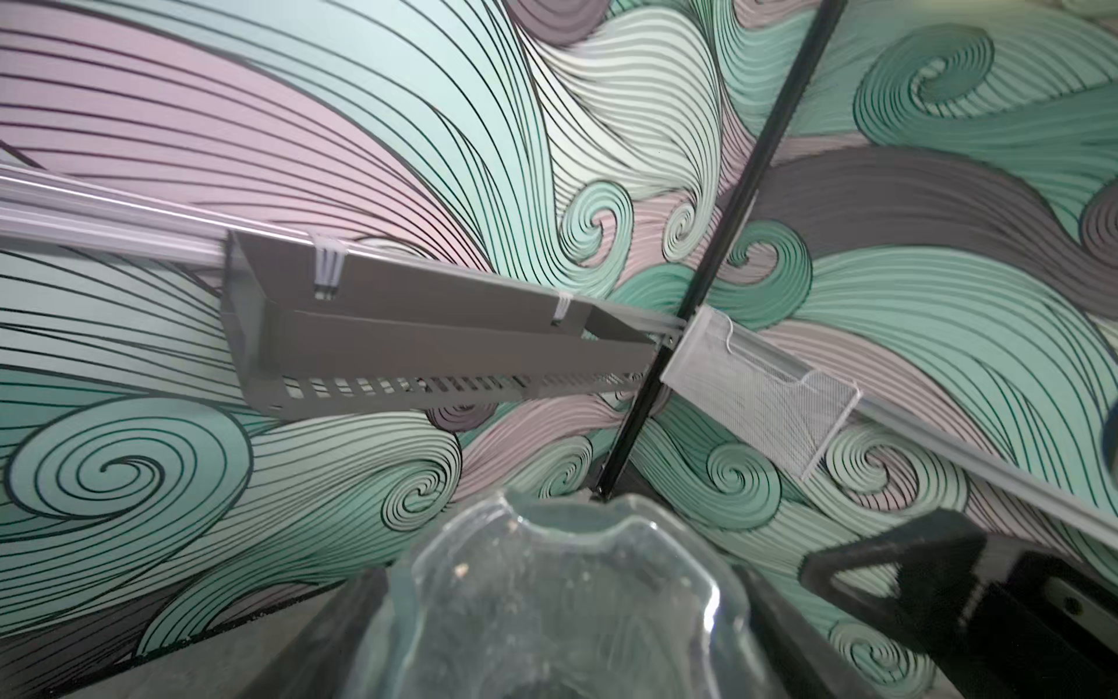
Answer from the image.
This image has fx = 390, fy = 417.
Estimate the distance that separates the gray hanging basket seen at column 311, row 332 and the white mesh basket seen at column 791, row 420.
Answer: I get 65 centimetres.
